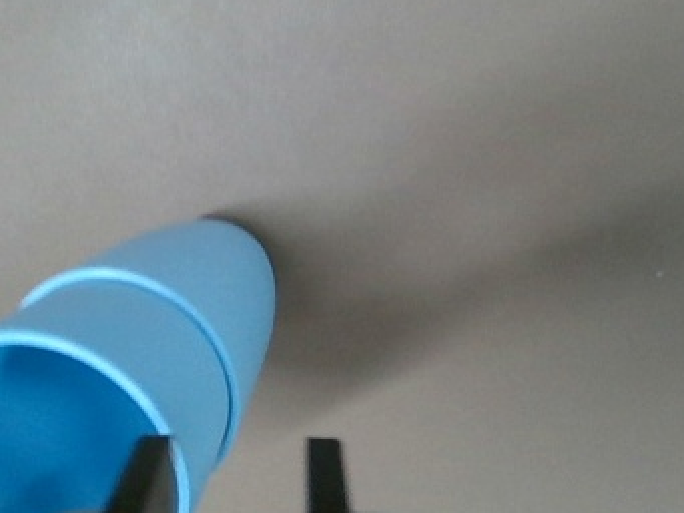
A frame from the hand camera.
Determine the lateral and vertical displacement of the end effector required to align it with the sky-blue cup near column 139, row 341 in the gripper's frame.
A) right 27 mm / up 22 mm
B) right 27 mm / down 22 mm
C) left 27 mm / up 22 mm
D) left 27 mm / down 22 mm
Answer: C
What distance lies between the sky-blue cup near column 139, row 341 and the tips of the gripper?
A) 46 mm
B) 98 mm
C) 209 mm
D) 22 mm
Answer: A
